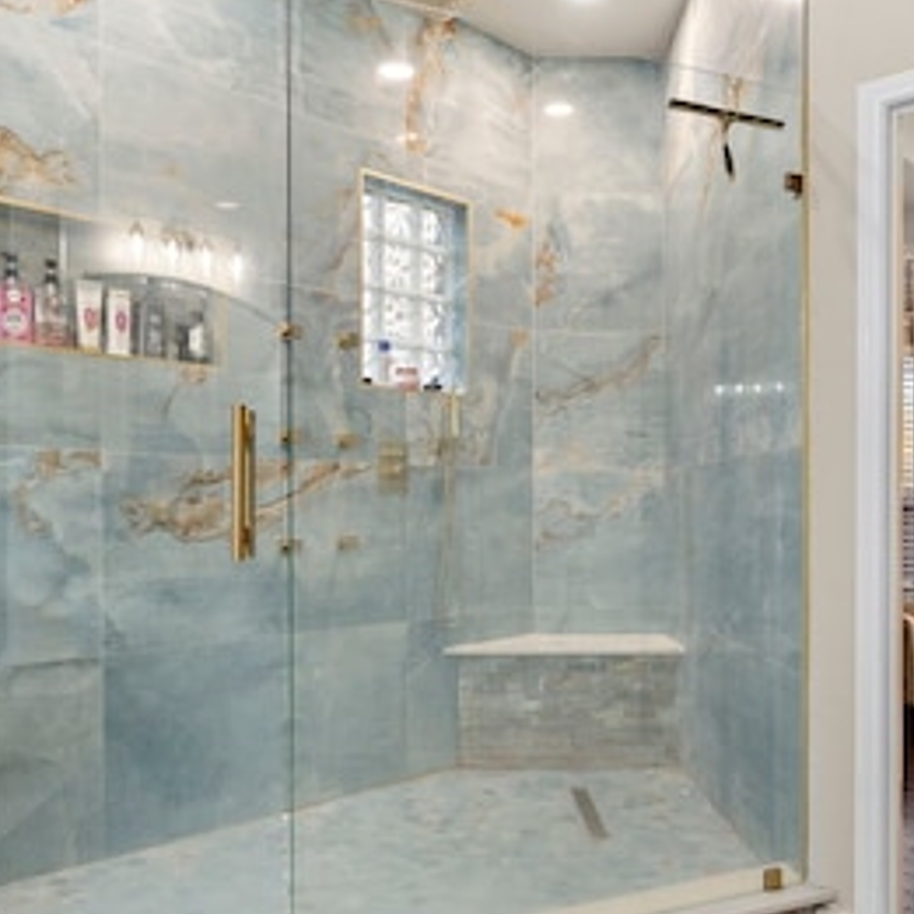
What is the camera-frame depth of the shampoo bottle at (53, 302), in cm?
256.2
